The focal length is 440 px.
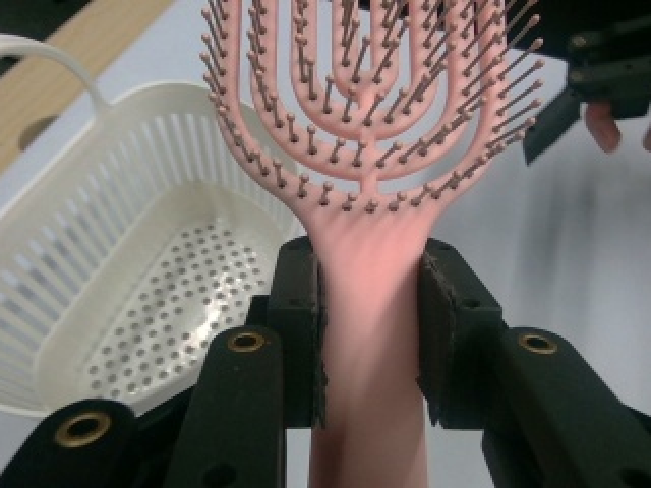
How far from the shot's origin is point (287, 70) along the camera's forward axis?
388mm

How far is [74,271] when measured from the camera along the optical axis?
219mm

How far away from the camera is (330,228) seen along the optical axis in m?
0.083

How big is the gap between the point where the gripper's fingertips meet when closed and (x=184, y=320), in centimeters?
17.2

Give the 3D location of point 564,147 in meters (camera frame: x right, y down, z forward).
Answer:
(0.196, -0.079, 0.360)

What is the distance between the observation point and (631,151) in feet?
1.183

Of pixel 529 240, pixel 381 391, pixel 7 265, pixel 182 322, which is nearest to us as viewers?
pixel 381 391

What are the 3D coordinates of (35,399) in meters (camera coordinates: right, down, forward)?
(-0.127, 0.068, 0.191)

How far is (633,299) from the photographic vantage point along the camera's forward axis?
0.947 ft

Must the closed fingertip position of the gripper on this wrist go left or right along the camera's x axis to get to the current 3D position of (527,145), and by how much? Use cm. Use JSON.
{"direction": "right", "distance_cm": 10.4}

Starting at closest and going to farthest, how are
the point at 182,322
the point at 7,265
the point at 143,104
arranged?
the point at 7,265 → the point at 143,104 → the point at 182,322

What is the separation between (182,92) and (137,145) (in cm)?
3.7

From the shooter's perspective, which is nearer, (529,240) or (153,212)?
(153,212)

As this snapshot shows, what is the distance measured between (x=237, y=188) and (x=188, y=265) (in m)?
0.057

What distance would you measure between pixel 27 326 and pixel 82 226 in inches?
2.01

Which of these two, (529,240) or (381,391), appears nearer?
(381,391)

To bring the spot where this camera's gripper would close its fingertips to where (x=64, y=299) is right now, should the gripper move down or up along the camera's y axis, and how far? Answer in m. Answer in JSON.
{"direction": "down", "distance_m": 0.020}

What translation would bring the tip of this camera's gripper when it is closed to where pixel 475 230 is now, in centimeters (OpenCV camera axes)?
(9.6, -1.7, 19.7)

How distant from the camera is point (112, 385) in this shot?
23.2 cm

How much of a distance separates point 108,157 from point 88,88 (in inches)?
1.43

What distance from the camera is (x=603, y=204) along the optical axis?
1.084 feet

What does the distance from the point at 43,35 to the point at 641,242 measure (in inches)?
68.73

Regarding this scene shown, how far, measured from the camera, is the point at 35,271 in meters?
0.198

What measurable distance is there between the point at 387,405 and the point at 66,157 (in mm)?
181

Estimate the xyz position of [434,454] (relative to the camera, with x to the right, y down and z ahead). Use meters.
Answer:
(0.058, 0.112, 0.234)

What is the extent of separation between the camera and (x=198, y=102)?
22.7 cm

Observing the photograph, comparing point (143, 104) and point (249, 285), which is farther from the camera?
point (249, 285)
